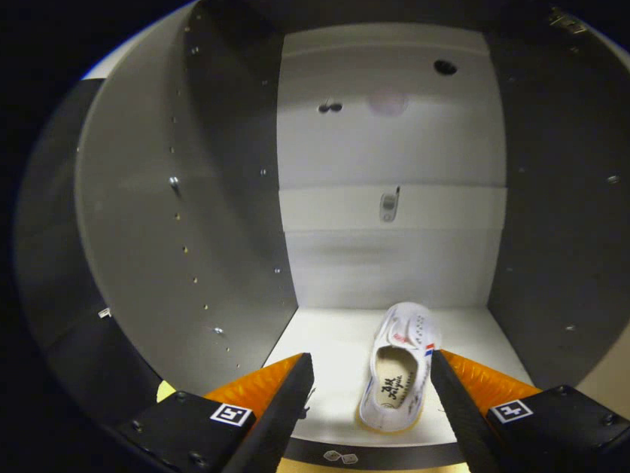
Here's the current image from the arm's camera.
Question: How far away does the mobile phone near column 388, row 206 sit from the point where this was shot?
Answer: approx. 331 mm

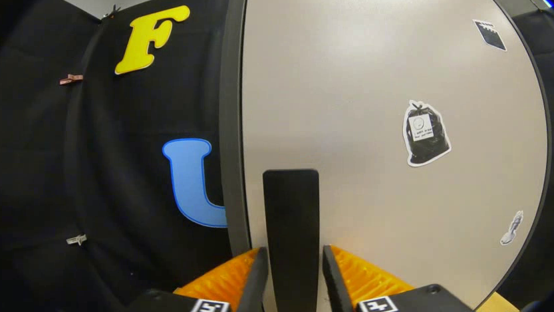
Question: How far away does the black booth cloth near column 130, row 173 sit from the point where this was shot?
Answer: approx. 571 mm

